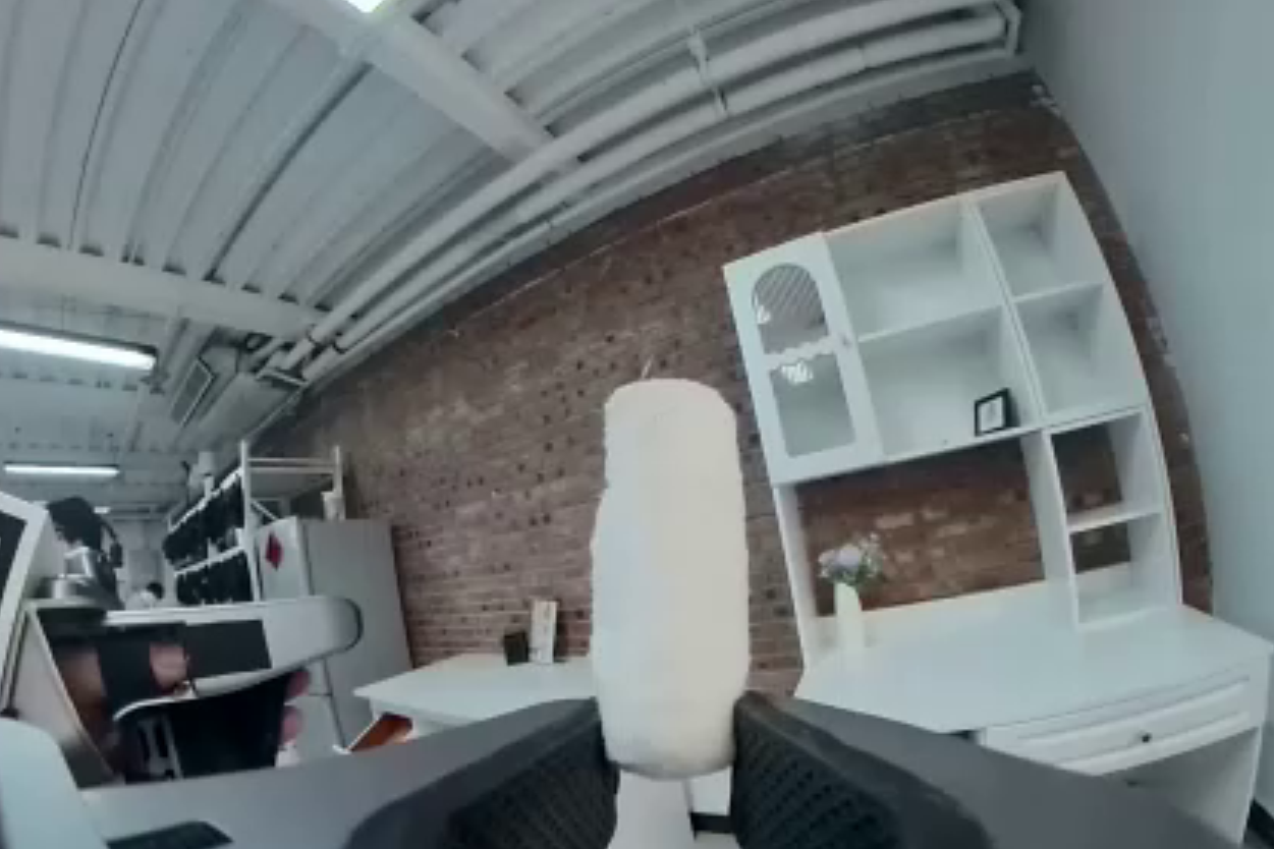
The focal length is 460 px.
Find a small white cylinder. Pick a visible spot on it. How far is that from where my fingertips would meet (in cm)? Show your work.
Where the fingertips would meet: pixel (654, 684), depth ~ 10.7 cm
Small white cylinder: pixel (670, 578), depth ~ 10.1 cm
Ahead = object depth - fingertip depth = 10.1 - 10.7 = -0.6 cm
Right of the fingertips ~ 0.4 cm
Down from the fingertips ~ -2.8 cm
Distance = sqrt(ahead**2 + right**2 + down**2) = sqrt((-0.6)**2 + 0.4**2 + (-2.8)**2) = 2.9 cm
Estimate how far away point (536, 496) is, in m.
1.891
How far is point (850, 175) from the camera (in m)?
1.421
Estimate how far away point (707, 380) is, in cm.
161.1
